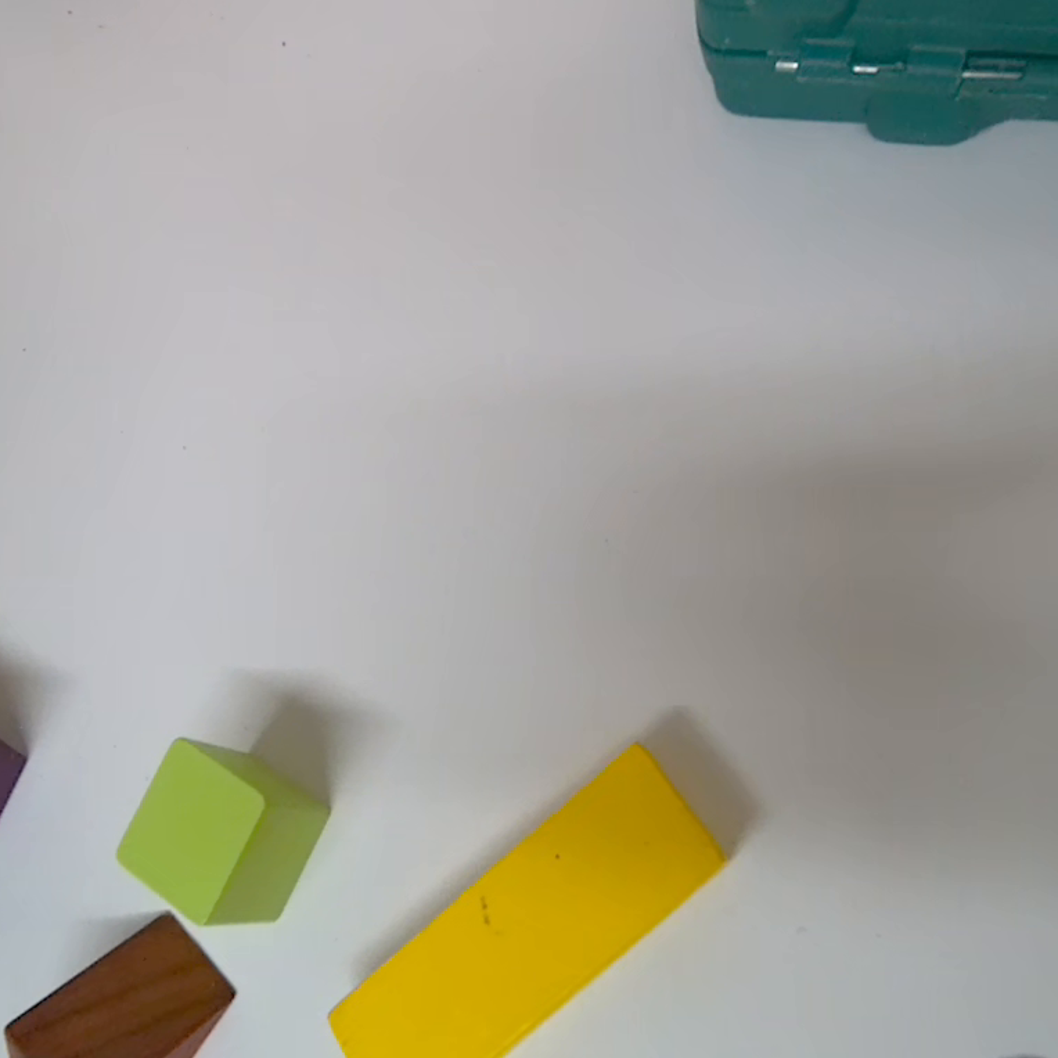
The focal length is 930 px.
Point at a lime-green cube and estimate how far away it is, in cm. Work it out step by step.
Location: (220, 827)
Opposite edges: (143, 800), (299, 878)
Apparent size = sqrt((299 - 143)^2 + (878 - 800)^2) = 174 px
Physical size ≈ 4.0 cm
Distance from the camera = focal length * physical size / apparent size = 930 * 4.0 / 174 = 21.4 cm
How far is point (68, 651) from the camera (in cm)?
27.3
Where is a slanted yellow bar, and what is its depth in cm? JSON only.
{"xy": [525, 945], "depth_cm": 19.9}
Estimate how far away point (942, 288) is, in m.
0.23
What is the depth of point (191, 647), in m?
0.26
